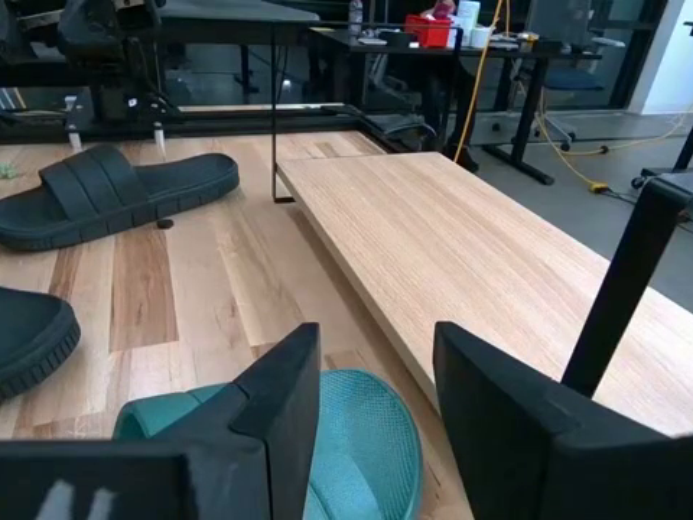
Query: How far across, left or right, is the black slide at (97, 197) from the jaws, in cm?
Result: Best guess: 22.2 centimeters to the left.
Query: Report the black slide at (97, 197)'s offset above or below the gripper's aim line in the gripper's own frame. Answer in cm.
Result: Move the gripper 3.5 centimeters down.
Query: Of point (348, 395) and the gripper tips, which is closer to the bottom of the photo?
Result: Point (348, 395) is closer to the bottom edge than the gripper tips.
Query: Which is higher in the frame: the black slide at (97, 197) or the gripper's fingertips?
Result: In the frame, the black slide at (97, 197) appears higher than the gripper's fingertips.
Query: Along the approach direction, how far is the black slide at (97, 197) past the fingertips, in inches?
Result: About 12.0 inches.
